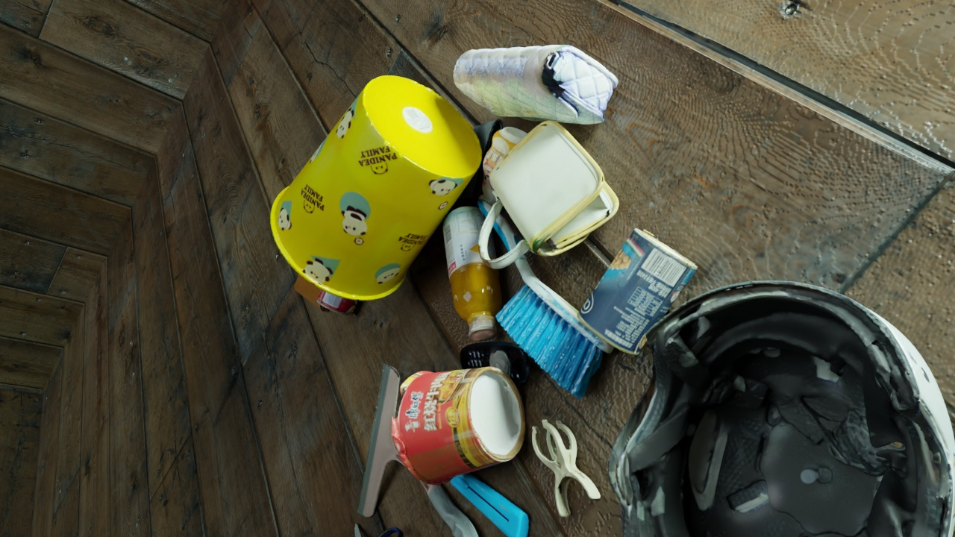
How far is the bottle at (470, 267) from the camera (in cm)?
91.8
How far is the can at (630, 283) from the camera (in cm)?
70.3
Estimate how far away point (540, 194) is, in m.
0.812
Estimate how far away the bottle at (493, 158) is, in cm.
93.6
